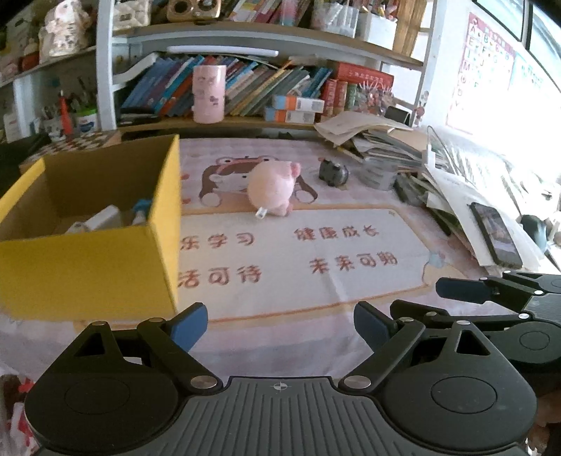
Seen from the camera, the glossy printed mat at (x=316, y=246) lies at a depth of 36.0 centimetres.
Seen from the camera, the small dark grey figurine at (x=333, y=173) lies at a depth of 49.0 centimetres.
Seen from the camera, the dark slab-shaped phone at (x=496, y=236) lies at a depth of 35.9 centimetres.
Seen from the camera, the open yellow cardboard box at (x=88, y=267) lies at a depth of 17.1 centimetres.
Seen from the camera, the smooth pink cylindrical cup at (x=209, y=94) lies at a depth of 58.3 centimetres.
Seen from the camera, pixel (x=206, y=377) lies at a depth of 6.1 centimetres.
